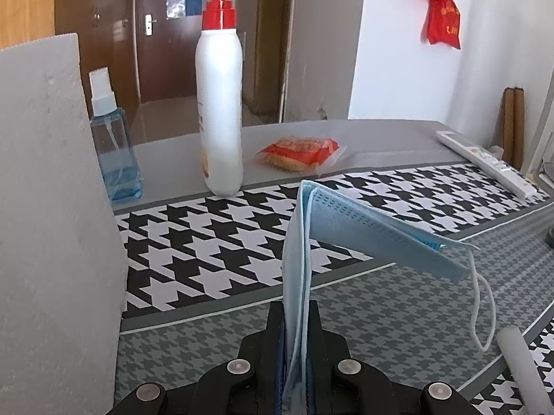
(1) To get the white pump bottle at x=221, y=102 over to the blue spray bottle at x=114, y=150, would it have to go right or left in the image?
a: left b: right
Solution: a
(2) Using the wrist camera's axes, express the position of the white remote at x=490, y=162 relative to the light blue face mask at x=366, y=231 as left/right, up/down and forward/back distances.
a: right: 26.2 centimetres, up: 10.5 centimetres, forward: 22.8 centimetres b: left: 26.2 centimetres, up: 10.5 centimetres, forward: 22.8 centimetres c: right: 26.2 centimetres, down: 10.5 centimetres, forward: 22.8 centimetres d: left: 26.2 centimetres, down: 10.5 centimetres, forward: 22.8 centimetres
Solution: a
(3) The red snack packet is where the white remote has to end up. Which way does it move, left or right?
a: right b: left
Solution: b
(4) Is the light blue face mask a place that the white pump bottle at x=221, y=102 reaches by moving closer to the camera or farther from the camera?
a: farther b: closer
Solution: b
